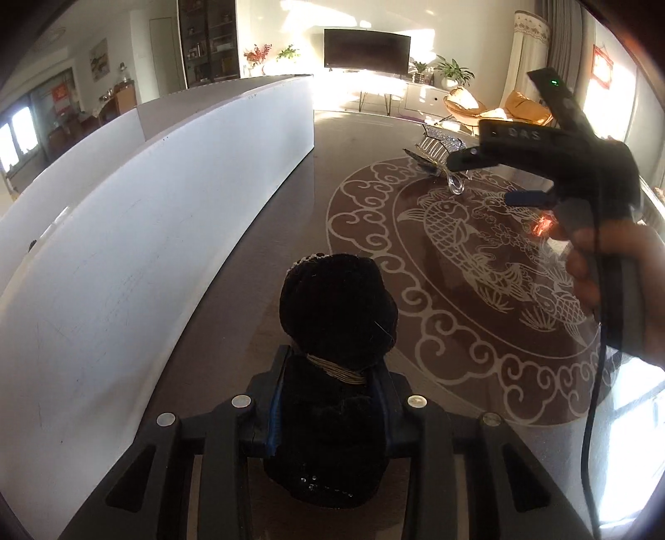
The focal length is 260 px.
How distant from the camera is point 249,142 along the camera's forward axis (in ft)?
0.51

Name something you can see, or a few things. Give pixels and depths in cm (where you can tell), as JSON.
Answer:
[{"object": "white box", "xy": [146, 233]}, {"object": "black fuzzy bow", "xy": [337, 333], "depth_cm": 9.6}]

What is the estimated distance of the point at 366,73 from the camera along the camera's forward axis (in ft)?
6.72

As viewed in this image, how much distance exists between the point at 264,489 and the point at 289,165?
249 mm

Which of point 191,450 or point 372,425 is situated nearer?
point 191,450

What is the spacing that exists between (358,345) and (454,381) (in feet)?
0.19

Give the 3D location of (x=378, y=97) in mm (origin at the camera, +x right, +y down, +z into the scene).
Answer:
(549, -2070, 2222)

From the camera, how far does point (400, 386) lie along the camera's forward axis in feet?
0.28

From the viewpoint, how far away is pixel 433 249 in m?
0.17

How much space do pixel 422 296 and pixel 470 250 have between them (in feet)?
0.21

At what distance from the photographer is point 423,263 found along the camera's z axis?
0.513 ft

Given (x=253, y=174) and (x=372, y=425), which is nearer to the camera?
(x=372, y=425)

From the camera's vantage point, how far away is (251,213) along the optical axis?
184 millimetres

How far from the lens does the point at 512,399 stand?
0.10m

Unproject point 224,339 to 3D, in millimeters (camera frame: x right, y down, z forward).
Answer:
(-54, 28, 122)

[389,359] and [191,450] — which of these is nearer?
[191,450]

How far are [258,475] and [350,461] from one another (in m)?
0.04

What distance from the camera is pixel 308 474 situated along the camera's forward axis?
7.3cm
